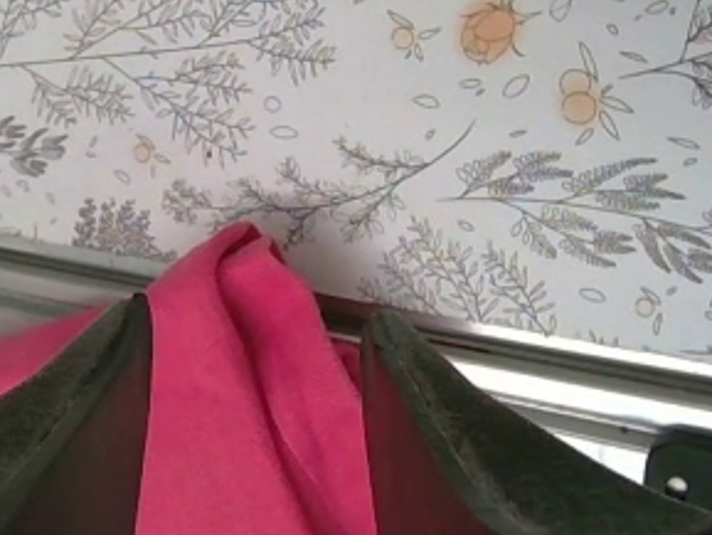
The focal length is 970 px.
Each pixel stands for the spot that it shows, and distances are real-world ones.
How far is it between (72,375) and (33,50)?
32.0cm

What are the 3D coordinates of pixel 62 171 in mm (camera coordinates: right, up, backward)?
(-124, 41, -400)

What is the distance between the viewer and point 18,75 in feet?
1.307

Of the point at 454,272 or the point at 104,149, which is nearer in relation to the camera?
the point at 454,272

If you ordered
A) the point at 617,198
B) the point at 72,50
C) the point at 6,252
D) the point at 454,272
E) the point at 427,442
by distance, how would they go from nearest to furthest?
the point at 427,442 < the point at 617,198 < the point at 454,272 < the point at 72,50 < the point at 6,252

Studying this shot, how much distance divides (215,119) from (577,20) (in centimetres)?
13.8

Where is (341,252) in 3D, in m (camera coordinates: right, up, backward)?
(-0.006, 0.006, -0.358)

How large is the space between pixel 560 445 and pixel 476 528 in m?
0.028

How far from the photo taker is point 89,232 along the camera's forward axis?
0.401 m

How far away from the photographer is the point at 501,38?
31.9 centimetres

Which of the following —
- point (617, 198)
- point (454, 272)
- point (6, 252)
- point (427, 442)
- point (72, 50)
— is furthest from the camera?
point (6, 252)

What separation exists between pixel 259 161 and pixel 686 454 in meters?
0.177

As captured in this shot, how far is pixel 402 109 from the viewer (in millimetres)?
338

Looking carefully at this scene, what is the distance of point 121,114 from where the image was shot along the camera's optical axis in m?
0.383

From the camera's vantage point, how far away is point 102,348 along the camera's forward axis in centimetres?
12.0

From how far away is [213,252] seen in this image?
1.101 feet

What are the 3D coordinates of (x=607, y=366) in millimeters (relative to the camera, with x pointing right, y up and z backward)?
(82, -32, -332)

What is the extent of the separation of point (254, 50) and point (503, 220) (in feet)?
0.361

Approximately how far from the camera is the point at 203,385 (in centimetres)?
33.0

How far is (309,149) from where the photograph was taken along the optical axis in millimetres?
355

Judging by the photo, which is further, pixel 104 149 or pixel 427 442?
pixel 104 149

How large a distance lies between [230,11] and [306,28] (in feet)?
0.106
